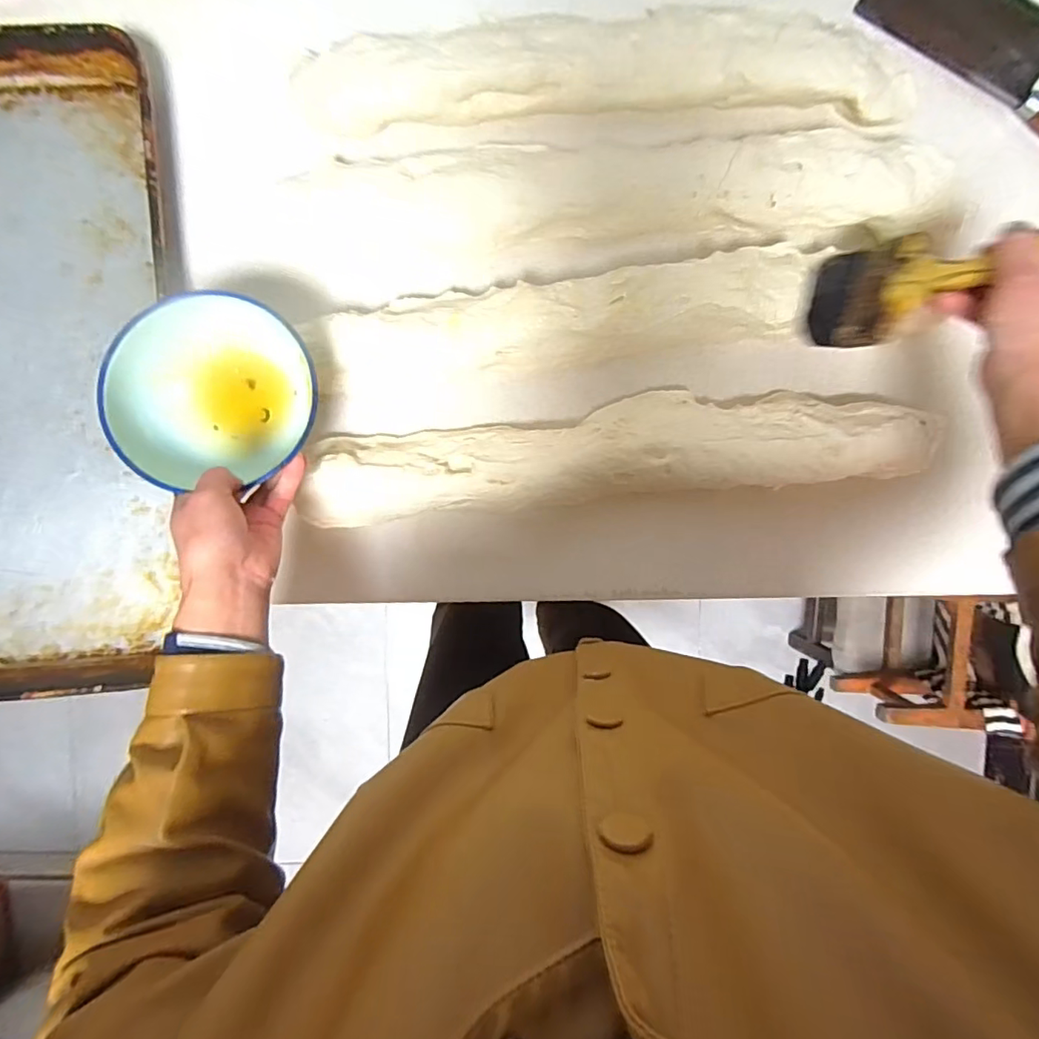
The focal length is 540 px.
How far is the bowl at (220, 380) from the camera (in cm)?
44.7
